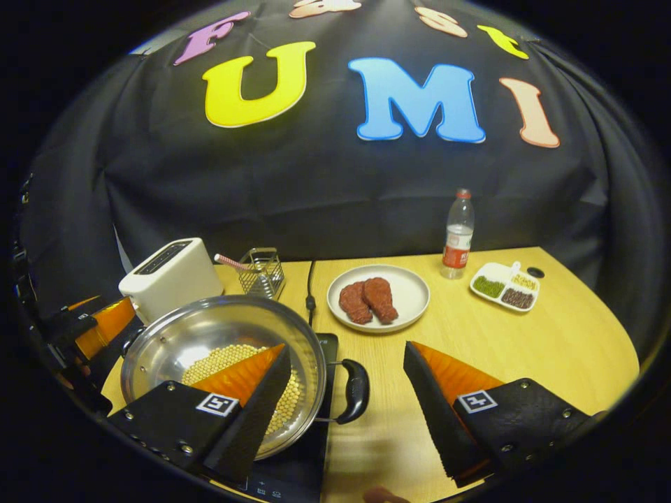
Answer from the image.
**From this vantage point, how far off is the spot at pixel (318, 188)?**
22 inches

**What depth would a depth sensor at the camera report for the spot at pixel (437, 274)?**
20 inches

**What distance separates the spot at pixel (525, 228) from the camera?**
20 inches

**Estimate the distance that separates the spot at pixel (270, 131) and the spot at pixel (300, 109).**
4 inches

**The spot at pixel (182, 276) or the spot at pixel (300, 109), which one's closer?**
the spot at pixel (182, 276)

